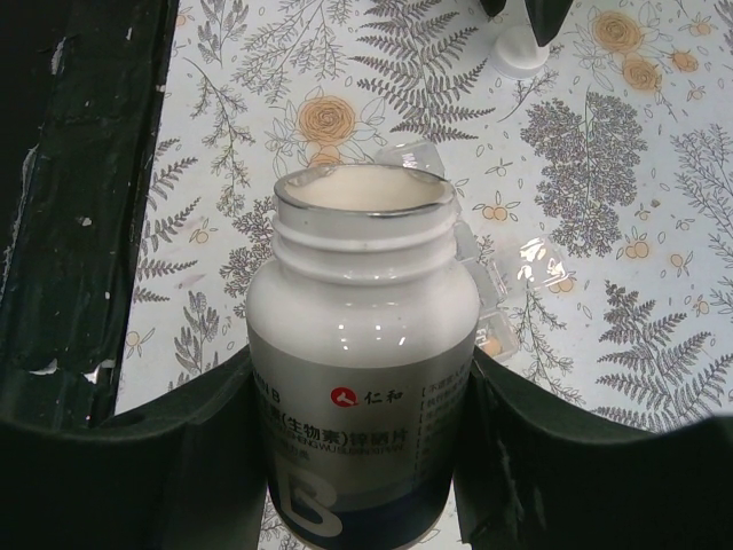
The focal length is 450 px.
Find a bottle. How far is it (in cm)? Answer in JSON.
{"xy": [362, 306], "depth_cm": 7.9}
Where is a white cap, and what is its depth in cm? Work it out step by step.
Position in the image: (518, 57)
Endpoints: (500, 33), (536, 74)
Size in the image = √((536 - 500)² + (74 - 33)²) = 55 px
Actual size ≈ 4.0 cm
Distance from the camera = focal length × actual size / size in the image = 450 × 4.0 / 55 = 32.7 cm
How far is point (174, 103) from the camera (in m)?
0.308
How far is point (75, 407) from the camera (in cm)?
25.4
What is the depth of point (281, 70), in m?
0.320
